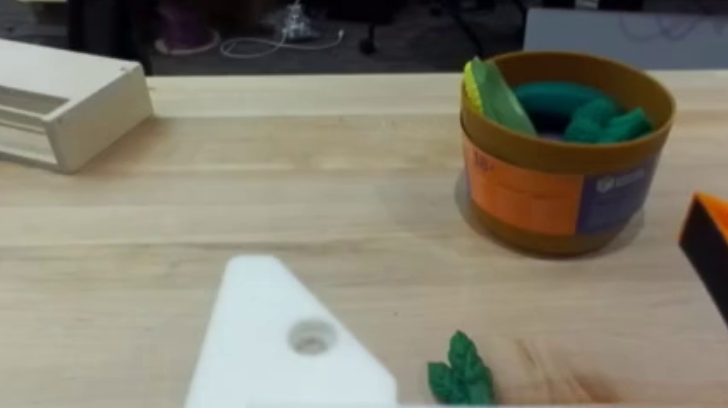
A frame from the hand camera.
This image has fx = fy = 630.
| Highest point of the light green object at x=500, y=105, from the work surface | 11.8 cm. |
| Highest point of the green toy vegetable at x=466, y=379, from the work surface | 2.4 cm. |
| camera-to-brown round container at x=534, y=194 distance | 39.6 cm. |
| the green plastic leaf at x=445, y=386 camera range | 33.2 cm. |
